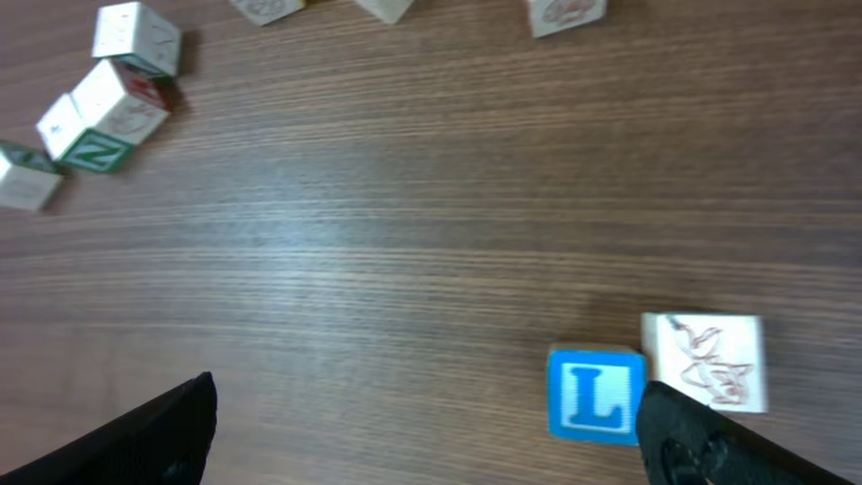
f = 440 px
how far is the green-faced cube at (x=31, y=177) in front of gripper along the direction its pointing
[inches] 7.4 inches
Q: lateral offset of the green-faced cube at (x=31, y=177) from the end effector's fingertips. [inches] 9.7 inches left
